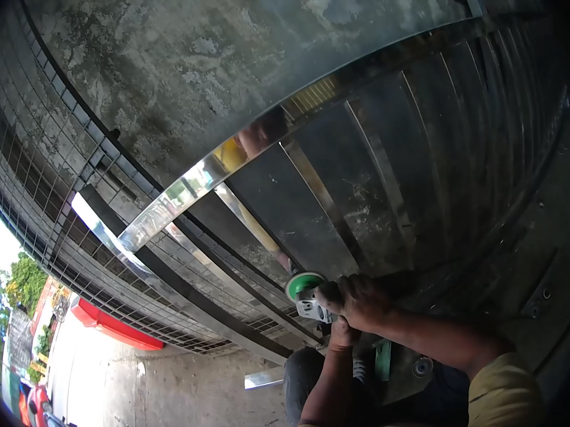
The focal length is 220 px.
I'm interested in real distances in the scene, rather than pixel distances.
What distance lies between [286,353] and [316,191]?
553mm

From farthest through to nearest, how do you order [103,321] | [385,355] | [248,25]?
[103,321]
[385,355]
[248,25]

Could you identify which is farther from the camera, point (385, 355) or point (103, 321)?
point (103, 321)

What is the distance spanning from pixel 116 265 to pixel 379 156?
84.9 cm

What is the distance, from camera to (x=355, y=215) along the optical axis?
0.733 m

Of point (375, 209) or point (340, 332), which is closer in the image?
point (340, 332)

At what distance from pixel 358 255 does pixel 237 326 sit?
35.8 centimetres

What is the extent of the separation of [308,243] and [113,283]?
0.760 meters

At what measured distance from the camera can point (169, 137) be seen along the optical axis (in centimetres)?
46.4

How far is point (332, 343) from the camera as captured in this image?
1.324ft

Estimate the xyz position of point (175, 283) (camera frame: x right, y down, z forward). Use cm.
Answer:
(-24.3, 15.7, 42.8)

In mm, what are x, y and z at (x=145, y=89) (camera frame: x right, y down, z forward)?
(-323, -286, 371)

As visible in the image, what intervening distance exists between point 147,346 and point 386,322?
6.151ft

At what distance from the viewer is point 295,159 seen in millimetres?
344

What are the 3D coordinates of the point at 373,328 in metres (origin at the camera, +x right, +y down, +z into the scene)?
(0.158, 0.205, 0.328)

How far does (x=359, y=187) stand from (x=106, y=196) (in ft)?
2.570

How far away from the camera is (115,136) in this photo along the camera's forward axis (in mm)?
339

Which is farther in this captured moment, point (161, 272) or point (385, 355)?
point (385, 355)

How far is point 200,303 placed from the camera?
0.464 metres

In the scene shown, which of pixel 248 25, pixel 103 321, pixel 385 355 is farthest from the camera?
pixel 103 321

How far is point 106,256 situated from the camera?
21.94 inches

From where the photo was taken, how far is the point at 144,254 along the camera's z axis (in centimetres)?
39.7

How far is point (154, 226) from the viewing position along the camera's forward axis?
0.349m
